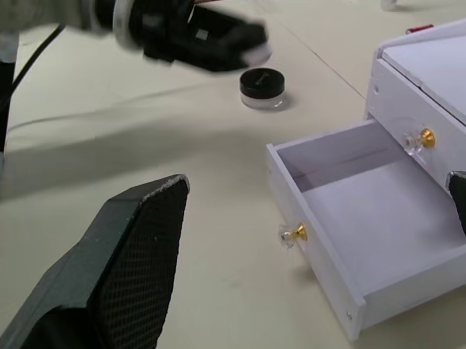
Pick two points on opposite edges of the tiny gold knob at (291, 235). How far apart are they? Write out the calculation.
Physical size ~ 1.9 cm
Endpoints: (280, 239), (305, 231)
Size in the image = sqrt((305 - 280)**2 + (239 - 231)**2) = 26 px
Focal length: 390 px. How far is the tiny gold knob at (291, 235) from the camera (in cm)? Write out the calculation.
Distance = focal length * physical size / size in the image = 390 * 1.9 / 26 = 28.5 cm
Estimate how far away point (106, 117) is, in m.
0.448
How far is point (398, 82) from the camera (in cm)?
28.9
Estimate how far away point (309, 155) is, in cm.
33.5
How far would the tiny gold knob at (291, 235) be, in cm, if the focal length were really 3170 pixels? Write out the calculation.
Distance = focal length * physical size / size in the image = 3170 * 1.9 / 26 = 231.7 cm
